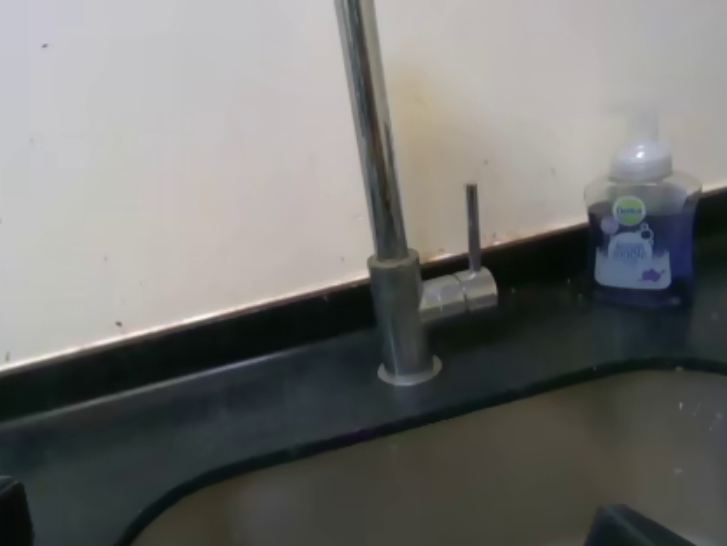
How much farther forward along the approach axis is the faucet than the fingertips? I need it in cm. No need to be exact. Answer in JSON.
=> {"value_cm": 31}
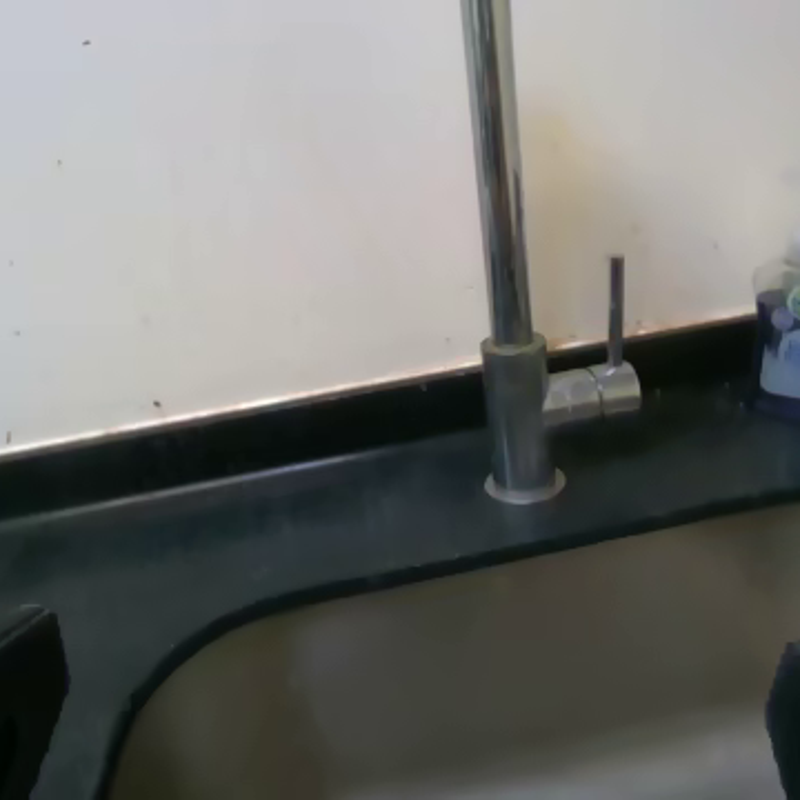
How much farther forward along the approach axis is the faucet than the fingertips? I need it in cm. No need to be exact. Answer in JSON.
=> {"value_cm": 31}
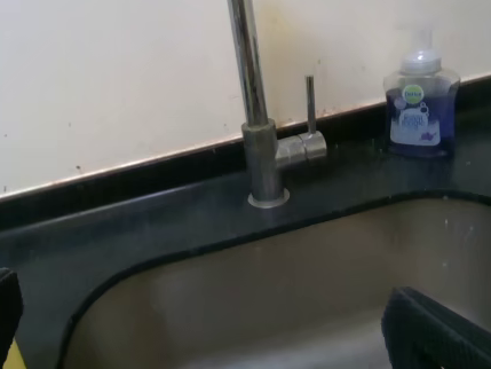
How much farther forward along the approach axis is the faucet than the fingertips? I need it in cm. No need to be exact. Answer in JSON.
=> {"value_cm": 31}
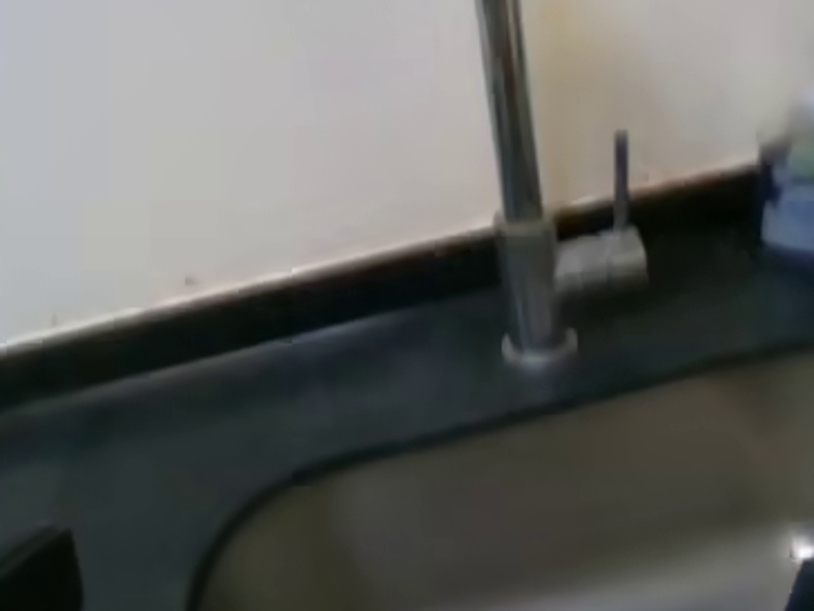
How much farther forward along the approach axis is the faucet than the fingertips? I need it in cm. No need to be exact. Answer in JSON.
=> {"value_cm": 35}
